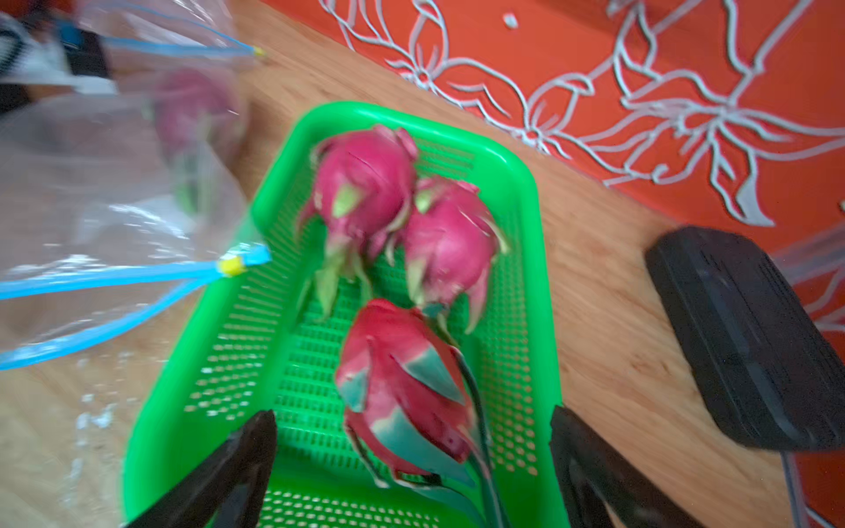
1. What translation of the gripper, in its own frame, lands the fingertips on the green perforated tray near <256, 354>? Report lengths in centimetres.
left 13.7 centimeters, down 9.6 centimeters and forward 12.9 centimeters
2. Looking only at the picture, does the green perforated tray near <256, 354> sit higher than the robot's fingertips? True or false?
true
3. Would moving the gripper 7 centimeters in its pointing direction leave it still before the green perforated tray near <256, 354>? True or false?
true
